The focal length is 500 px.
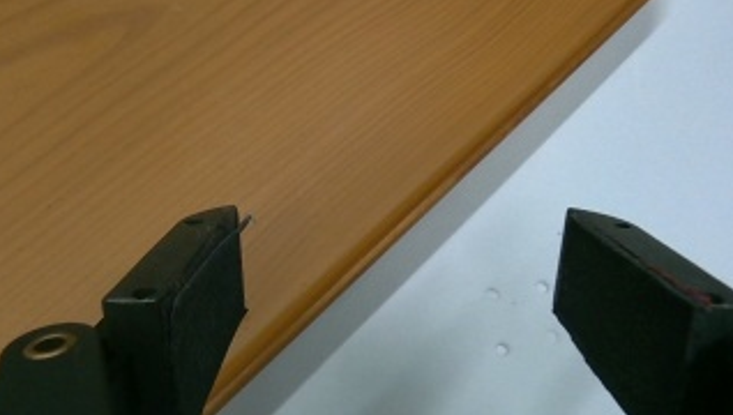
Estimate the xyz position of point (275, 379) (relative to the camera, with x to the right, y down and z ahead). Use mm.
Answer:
(-24, 45, 128)

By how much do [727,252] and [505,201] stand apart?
0.07 meters

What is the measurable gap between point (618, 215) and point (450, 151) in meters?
0.06

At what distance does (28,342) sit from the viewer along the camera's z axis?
0.211 feet

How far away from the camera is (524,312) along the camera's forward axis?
141 mm

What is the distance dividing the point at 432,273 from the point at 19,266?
0.375 feet

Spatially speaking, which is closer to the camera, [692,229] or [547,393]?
[547,393]

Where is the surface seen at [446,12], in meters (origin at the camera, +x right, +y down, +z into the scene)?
(0.029, -0.072, 0.185)

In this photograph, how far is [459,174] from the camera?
0.495 feet

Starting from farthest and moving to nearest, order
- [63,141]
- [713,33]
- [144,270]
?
[713,33]
[63,141]
[144,270]

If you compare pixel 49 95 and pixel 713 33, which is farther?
pixel 713 33

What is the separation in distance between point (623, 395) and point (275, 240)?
3.67 inches

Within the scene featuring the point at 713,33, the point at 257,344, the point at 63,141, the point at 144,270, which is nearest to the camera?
the point at 144,270

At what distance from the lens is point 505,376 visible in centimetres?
13.3

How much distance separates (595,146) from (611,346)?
0.10 metres

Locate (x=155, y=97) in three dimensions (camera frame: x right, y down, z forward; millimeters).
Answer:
(-68, -35, 159)

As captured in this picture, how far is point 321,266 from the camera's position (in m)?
0.14

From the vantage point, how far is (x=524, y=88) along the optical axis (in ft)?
0.57

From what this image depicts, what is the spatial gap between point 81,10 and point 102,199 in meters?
0.08

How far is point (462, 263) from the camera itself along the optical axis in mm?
146

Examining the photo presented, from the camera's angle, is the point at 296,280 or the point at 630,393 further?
the point at 296,280

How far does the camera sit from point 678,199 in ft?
0.53

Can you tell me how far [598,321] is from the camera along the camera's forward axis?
0.09m
